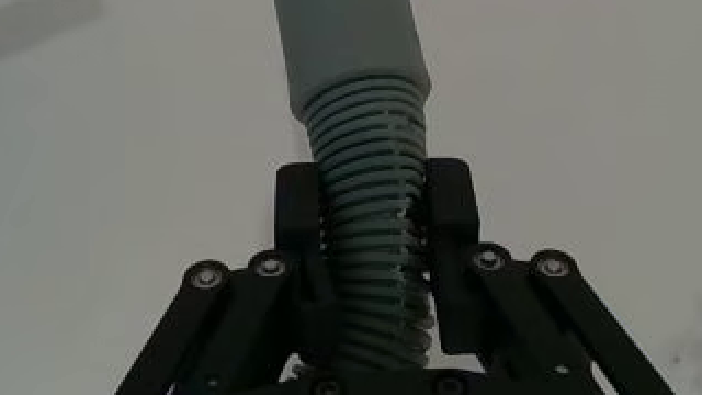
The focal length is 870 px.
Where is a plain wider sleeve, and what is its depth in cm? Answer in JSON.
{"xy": [341, 3], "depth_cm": 17.5}
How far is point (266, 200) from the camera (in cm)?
25.8
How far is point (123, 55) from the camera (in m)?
0.29
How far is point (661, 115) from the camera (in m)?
0.26
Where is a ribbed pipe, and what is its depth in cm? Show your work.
Location: (378, 170)
Edge pixels: (310, 146), (423, 128)
Apparent size = sqrt((423 - 310)^2 + (146 - 128)^2) = 114 px
Physical size: about 2.3 cm
Depth = focal length * physical size / apparent size = 870 * 2.3 / 114 = 17.6 cm
